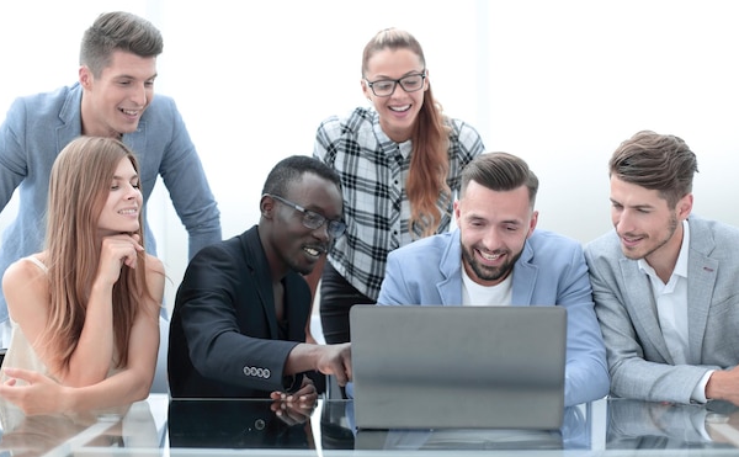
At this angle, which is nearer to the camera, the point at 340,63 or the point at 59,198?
the point at 59,198

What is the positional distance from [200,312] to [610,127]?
2.73m

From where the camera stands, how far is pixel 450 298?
101 inches

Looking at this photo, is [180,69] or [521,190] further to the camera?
[180,69]

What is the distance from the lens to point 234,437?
1.87 metres

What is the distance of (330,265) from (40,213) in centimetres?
95

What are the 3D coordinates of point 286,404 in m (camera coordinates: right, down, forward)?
(-0.19, 0.41, 2.23)

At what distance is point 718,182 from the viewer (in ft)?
15.0

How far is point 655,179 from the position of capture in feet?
8.14

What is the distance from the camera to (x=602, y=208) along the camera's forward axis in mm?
4663

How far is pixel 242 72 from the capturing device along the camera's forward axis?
4.74 metres

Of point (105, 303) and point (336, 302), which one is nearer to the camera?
point (105, 303)

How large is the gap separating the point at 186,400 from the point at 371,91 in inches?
48.0

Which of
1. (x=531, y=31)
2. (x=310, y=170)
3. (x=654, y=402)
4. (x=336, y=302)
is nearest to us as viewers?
(x=654, y=402)

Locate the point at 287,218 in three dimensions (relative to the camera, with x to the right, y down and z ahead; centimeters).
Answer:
(-22, -3, 265)

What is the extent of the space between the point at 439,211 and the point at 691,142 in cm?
192

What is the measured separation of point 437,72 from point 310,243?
2.24 metres

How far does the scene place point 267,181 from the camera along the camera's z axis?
2753 millimetres

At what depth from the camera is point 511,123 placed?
183 inches

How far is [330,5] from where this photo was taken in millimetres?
4691

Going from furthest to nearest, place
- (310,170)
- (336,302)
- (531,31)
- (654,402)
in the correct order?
(531,31) > (336,302) > (310,170) > (654,402)

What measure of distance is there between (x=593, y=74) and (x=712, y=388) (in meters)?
2.60

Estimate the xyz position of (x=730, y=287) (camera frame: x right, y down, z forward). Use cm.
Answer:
(92, 15, 247)
